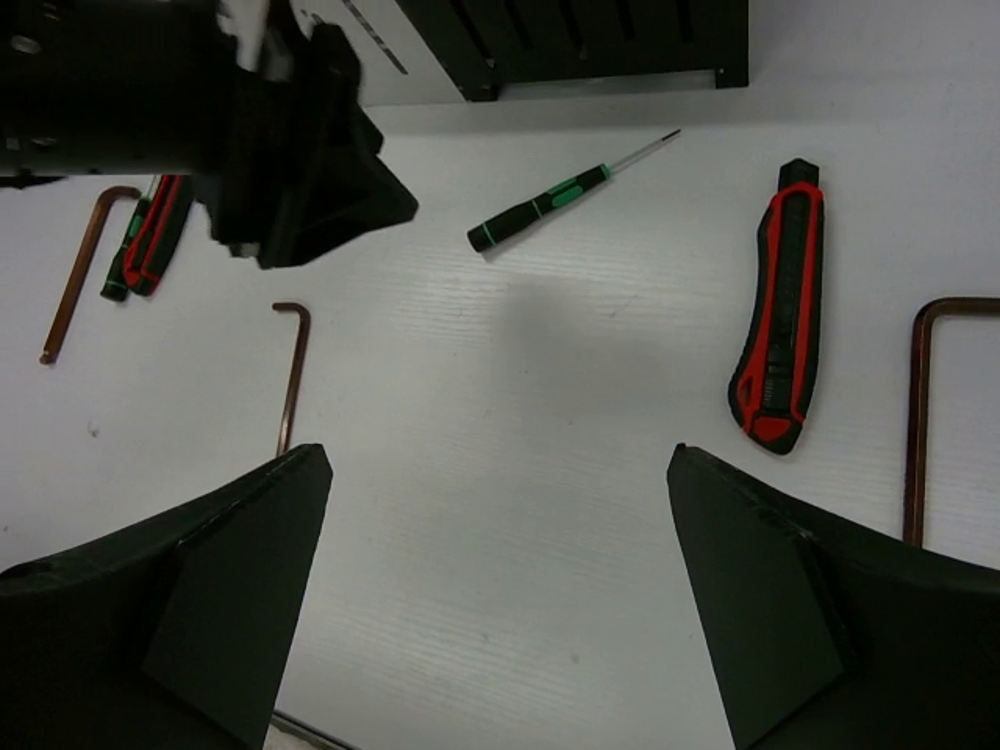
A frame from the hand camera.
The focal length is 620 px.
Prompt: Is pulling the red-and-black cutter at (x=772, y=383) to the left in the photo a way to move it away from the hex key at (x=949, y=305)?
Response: yes

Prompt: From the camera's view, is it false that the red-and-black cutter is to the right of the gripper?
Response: no

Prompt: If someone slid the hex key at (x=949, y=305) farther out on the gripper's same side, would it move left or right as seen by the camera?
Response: right

